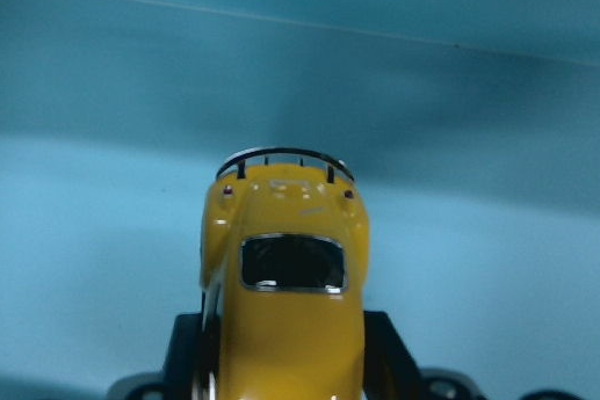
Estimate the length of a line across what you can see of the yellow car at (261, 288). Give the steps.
Physical span ~ 4.5 cm
Edges: (201, 286), (361, 293)
Span in pixels = sqrt((361 - 201)**2 + (293 - 286)**2) = 160 px
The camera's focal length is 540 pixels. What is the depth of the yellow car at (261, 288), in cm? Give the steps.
Depth = focal length * physical span / span in pixels = 540 * 4.5 / 160 = 15.2 cm
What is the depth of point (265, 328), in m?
0.129
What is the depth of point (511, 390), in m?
0.209
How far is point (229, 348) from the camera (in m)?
0.129
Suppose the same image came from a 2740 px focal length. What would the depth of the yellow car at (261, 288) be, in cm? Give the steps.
Depth = focal length * physical span / span in pixels = 2740 * 4.5 / 160 = 77.1 cm
